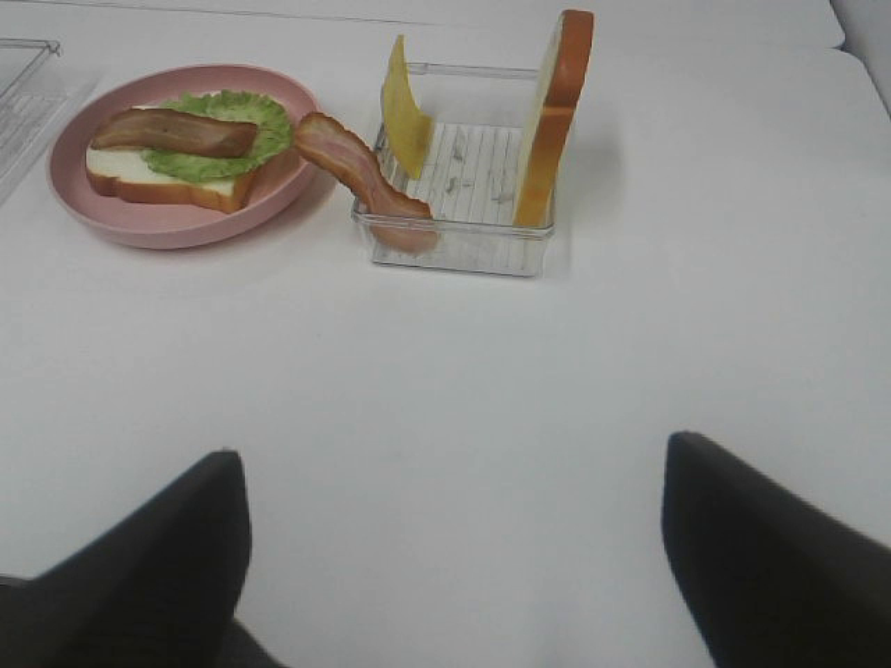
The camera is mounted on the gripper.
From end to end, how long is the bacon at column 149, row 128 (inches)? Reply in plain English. The maximum extent of the bacon at column 149, row 128 is roughly 4.8 inches.
